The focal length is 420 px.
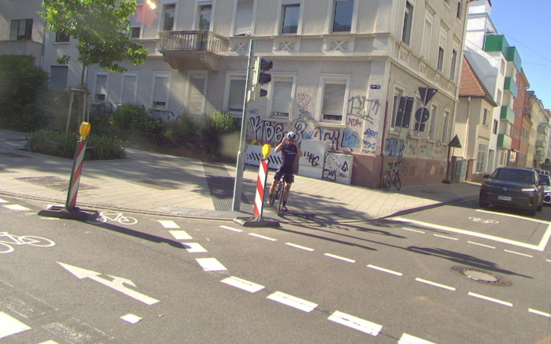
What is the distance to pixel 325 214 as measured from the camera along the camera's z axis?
32.8 ft

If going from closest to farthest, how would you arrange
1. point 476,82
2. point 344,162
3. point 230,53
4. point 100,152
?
point 100,152 < point 344,162 < point 230,53 < point 476,82

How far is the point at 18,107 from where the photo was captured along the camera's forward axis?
2276cm

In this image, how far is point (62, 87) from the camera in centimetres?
2775

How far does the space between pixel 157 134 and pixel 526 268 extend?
17809 millimetres

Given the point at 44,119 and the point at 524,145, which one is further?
the point at 524,145

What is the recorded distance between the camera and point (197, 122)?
20.5 metres

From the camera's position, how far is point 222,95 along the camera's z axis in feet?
68.0

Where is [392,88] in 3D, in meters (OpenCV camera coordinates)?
(4.91, -3.37, 17.46)

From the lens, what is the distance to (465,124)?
3388 cm

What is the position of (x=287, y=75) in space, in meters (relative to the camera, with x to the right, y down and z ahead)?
(0.55, -4.18, 18.81)

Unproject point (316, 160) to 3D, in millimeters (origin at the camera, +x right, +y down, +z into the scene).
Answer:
(1703, -478, 17537)

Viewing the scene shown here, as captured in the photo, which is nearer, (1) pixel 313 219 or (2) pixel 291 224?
(2) pixel 291 224

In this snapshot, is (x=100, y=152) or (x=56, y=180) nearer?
(x=56, y=180)

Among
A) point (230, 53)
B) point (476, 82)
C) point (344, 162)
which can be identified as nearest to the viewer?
point (344, 162)

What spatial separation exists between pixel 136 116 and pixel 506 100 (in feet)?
128

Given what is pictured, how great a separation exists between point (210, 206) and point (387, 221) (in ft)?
14.4

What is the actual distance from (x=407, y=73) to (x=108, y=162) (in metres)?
13.0

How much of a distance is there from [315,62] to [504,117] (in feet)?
102

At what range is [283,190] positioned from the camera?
888 centimetres

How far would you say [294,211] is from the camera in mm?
9780

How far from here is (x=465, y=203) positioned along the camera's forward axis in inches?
666

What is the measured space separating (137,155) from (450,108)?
1864 centimetres
